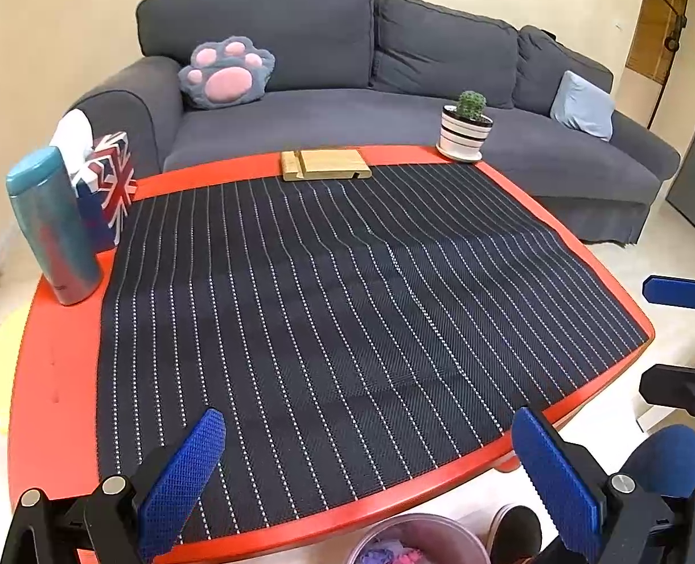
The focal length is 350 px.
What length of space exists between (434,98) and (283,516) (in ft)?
4.334

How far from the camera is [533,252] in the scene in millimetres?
410

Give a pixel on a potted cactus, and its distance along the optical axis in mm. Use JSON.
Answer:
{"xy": [464, 125], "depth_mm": 538}

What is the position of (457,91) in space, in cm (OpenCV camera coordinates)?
(40.5, -74.3, 115.5)

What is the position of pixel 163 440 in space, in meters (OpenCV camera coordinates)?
(-0.134, 0.110, 0.208)

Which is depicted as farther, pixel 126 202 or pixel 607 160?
pixel 607 160

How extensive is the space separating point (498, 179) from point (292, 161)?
0.356 m

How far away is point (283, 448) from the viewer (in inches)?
8.45

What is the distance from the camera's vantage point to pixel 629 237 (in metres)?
1.367

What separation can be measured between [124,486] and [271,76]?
3.848 feet

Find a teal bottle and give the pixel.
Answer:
(52, 224)

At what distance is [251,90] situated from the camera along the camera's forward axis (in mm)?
885

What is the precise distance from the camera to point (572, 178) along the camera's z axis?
99.9 centimetres

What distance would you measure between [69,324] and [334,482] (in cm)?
29.6

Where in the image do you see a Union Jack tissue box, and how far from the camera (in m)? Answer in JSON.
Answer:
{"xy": [109, 190], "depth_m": 0.337}

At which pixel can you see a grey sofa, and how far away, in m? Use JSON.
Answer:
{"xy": [365, 99], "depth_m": 0.996}

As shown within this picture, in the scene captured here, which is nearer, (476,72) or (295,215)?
(295,215)

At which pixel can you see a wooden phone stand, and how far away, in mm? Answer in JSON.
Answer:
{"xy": [325, 165], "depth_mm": 492}

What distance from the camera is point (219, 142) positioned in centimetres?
67.8

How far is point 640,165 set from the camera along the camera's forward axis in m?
1.162

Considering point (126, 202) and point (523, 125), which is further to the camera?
point (523, 125)

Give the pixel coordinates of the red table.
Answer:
[52,361]

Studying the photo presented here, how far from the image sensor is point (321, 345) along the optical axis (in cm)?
28.2
